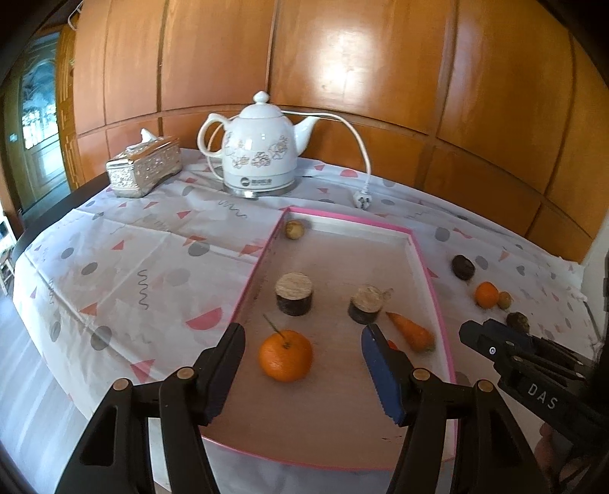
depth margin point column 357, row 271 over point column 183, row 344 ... 3.9 inches
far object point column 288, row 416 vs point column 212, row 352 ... point column 288, row 416
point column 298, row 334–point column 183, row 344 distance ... 4.2 inches
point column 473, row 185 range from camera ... 17.5 inches
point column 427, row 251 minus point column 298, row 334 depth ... 6.8 inches
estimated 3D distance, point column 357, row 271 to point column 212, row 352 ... 8.6 inches
